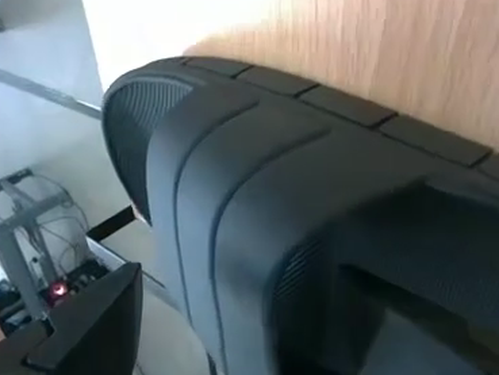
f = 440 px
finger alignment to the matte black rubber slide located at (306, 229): 1.0 cm right, then 2.2 cm up
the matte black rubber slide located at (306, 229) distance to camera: 8.5 cm
